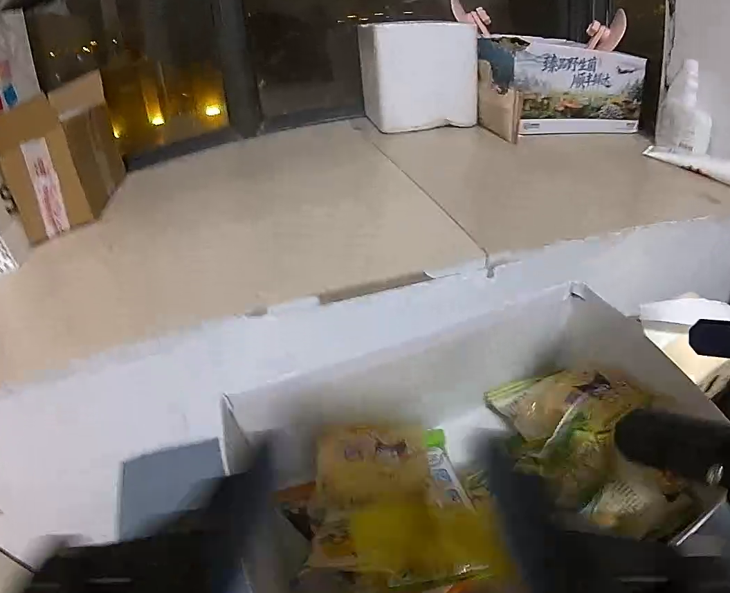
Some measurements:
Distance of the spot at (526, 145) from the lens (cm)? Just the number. 57.0
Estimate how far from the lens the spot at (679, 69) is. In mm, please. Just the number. 494
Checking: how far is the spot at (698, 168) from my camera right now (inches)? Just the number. 19.3
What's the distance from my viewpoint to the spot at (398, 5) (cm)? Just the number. 67.2
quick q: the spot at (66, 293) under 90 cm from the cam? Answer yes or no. Yes.
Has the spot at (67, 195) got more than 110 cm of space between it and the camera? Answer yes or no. No.
